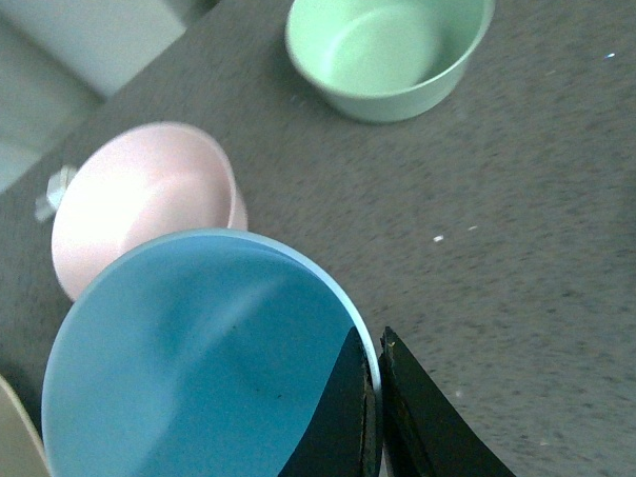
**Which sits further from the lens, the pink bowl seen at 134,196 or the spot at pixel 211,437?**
The pink bowl seen at 134,196.

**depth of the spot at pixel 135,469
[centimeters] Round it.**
11 cm.

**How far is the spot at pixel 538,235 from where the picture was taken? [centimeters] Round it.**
23 cm.

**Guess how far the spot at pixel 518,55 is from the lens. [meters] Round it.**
0.27 m.

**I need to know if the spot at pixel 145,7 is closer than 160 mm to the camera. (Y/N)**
N.

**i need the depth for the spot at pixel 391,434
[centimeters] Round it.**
8 cm.

